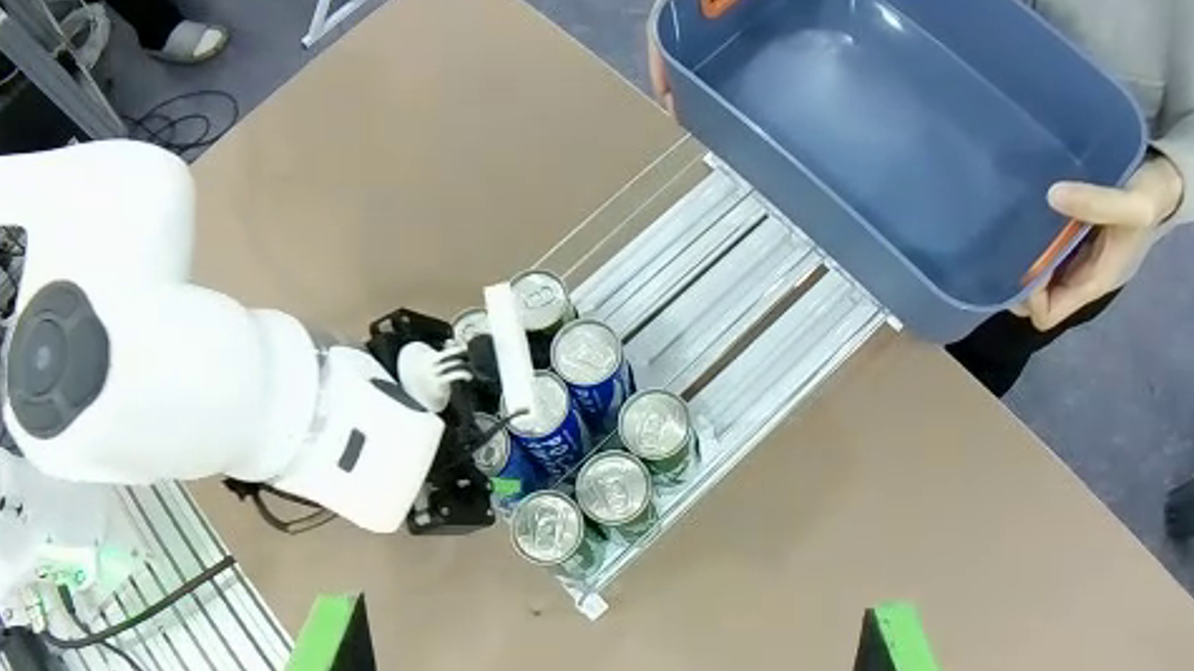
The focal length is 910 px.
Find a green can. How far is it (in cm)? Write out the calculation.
Location: (654, 423)
Edge pixels: (638, 456), (686, 408)
Span in pixels = sqrt((686 - 638)^2 + (456 - 408)^2) = 68 px
True span: about 4.7 cm
Depth = focal length * true span / span in pixels = 910 * 4.7 / 68 = 62.9 cm
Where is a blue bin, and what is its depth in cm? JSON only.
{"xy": [906, 109], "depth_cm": 60.4}
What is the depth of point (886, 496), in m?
0.724
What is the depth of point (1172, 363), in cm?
160.9
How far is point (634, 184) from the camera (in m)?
0.847
